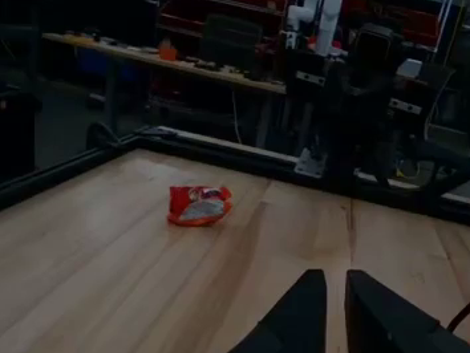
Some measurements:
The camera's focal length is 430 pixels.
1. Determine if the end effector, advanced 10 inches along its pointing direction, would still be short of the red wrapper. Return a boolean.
True
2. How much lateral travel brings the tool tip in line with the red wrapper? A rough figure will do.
To line the gripper up with the red wrapper, it needs to move 5 inches to the left.
